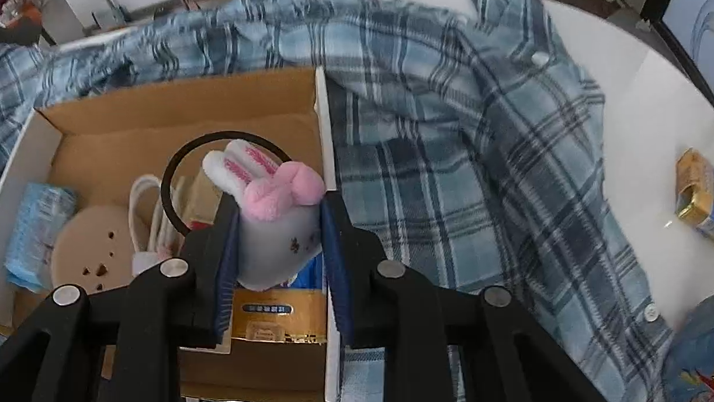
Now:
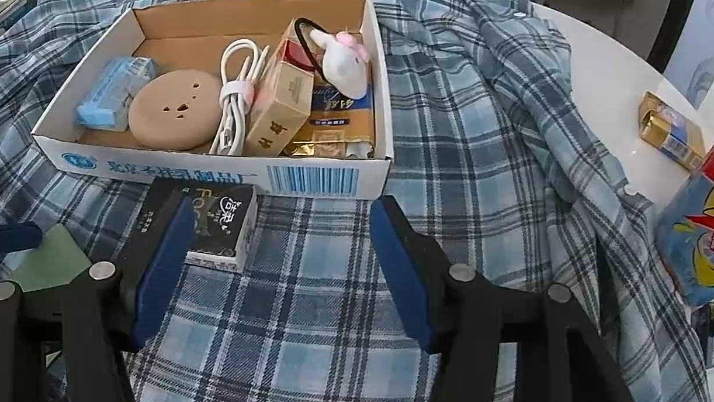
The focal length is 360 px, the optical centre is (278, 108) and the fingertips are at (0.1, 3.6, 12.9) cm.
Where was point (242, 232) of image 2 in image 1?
out of view
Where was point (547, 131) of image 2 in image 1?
[561, 310]
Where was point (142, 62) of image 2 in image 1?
[54, 197]
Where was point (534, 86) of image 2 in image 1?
[557, 232]
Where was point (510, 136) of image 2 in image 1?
[516, 280]
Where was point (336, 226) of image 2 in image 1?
out of view
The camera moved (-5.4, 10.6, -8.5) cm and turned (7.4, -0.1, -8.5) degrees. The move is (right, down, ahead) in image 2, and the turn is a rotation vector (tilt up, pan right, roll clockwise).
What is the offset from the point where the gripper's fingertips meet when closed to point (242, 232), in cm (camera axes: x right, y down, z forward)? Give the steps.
Same point in image 1: out of view, so can't triangulate
Estimated depth: about 17.7 cm
Right of the camera: about -1.8 cm
Down from the camera: about 6.4 cm
From the fingertips = (right, down, depth) - fingertips = (-1.8, 6.4, 17.7) - (0.1, 3.6, 12.9) = (-1.9, 2.8, 4.8) cm
If I closed now, would that point be between the fingertips? no
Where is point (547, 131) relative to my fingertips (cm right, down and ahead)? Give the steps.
Same point in image 1: (561, 310)
Lens distortion: too large to triangulate
Estimated depth: about 17.5 cm
Right of the camera: about 16.5 cm
Down from the camera: about 1.4 cm
From the fingertips = (right, down, depth) - fingertips = (16.5, 1.4, 17.5) - (0.1, 3.6, 12.9) = (16.4, -2.2, 4.6) cm
If I closed now, would that point be between the fingertips? no
